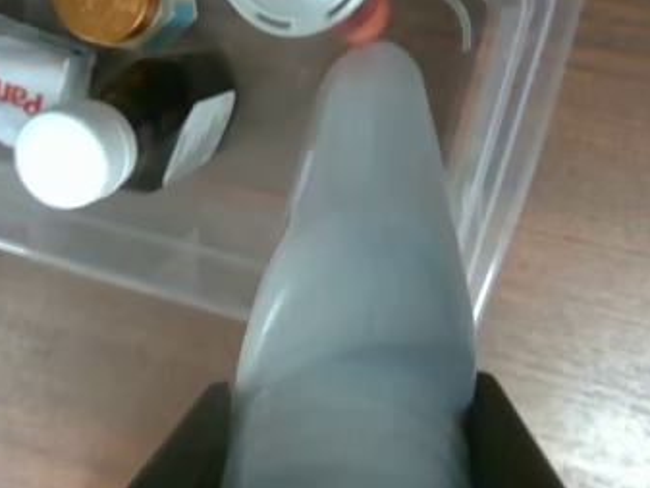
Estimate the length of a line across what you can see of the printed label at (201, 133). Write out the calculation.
Actual span ≈ 3.6 cm
Endpoints: (180, 176), (221, 95)
Span in pixels = √((221 − 180)² + (176 − 95)²) = 91 px
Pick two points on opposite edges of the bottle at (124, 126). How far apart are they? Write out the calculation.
Actual span ≈ 3.9 cm
Endpoints: (104, 88), (158, 188)
Span in pixels = √((158 − 104)² + (188 − 88)²) = 114 px
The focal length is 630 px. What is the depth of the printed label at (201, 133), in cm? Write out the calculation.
Distance from the camera = focal length × actual span / span in pixels = 630 × 3.6 / 91 = 24.9 cm
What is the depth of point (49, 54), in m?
0.26
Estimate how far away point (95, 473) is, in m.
0.35
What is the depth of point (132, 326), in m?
0.33
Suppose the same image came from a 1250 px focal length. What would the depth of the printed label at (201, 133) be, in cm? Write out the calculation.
Distance from the camera = focal length × actual span / span in pixels = 1250 × 3.6 / 91 = 49.5 cm
